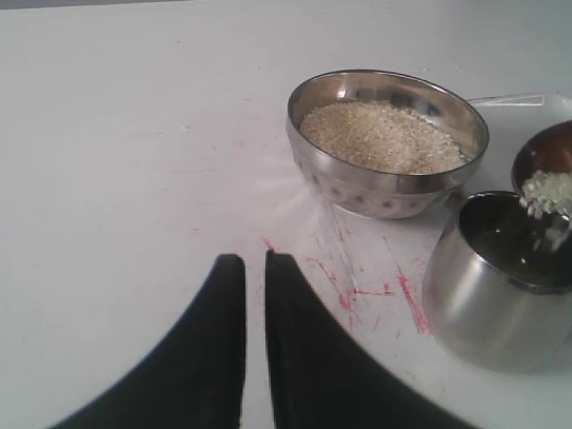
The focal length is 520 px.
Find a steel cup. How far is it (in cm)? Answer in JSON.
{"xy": [496, 287], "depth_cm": 28.7}
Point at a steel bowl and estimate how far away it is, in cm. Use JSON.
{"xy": [386, 177], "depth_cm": 36.6}
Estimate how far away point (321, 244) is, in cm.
40.0
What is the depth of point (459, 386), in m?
0.314
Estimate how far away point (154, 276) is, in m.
0.370
